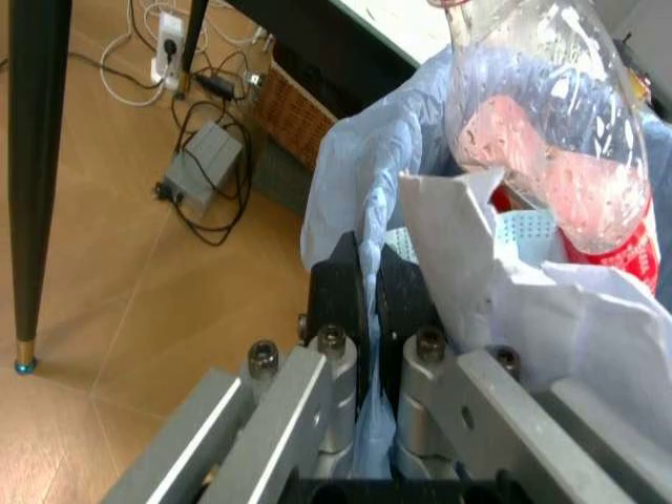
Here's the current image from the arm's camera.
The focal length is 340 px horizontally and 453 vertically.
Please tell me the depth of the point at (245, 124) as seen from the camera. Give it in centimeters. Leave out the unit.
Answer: 123.6
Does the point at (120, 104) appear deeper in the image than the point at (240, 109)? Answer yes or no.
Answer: No
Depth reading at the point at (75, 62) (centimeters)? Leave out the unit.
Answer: 101.1
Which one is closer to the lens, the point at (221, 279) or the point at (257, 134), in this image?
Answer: point at (221, 279)
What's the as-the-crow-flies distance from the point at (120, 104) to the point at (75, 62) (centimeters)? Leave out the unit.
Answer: 15.6
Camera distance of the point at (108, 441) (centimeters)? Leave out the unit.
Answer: 67.8
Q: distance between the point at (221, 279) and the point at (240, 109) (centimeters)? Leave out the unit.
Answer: 55.5
